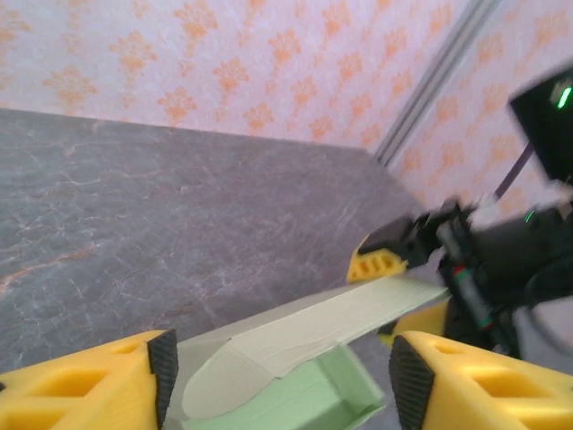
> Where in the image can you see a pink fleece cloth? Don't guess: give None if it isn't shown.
None
> Judge whether the box located at (303, 351) lies more than 30 centimetres away from the camera. True or false? Don't guess: give None if it isn't shown.
False
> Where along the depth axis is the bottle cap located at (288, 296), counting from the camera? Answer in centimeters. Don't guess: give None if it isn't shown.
None
> Are the camera and the spot at (164, 295) more than 50 centimetres apart? True or false?
False
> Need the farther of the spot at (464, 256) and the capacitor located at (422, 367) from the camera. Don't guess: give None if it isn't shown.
None
